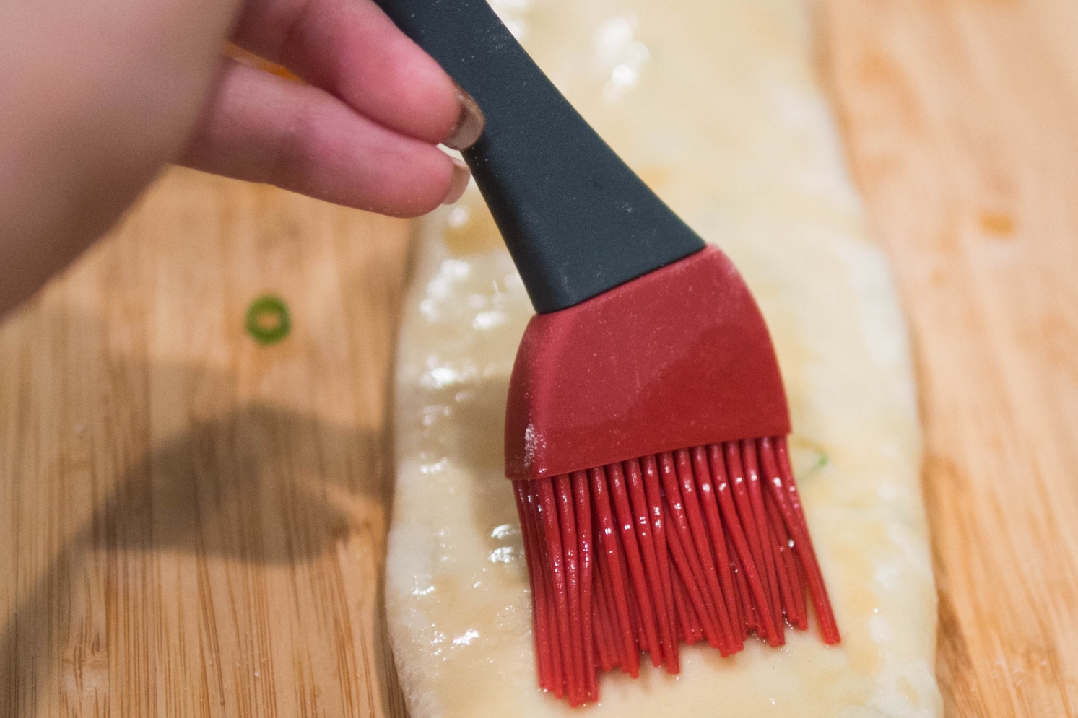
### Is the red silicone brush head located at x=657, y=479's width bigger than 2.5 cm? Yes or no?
yes

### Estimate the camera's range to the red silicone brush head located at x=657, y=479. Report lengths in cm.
I'd estimate 27.4 cm.

